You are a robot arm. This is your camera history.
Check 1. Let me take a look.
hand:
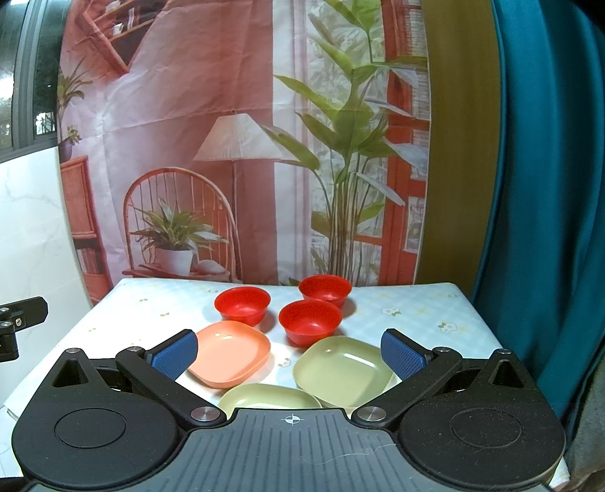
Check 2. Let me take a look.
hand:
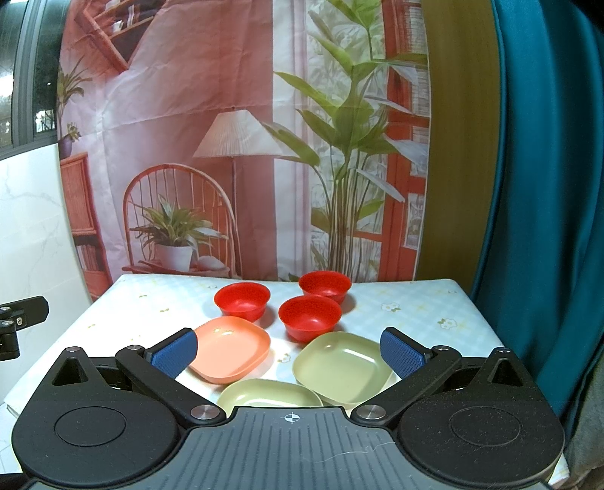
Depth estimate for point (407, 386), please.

0.066 m

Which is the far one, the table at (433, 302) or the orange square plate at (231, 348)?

the table

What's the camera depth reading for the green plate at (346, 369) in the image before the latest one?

0.448 m

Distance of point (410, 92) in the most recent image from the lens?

0.553 m

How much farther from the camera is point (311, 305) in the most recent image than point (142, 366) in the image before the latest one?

0.490 m

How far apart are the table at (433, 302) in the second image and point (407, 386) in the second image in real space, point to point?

0.637 m

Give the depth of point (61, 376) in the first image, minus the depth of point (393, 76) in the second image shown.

-0.481 m

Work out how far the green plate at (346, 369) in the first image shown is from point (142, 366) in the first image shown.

0.424 m

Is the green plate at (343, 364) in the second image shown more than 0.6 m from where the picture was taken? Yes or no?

no

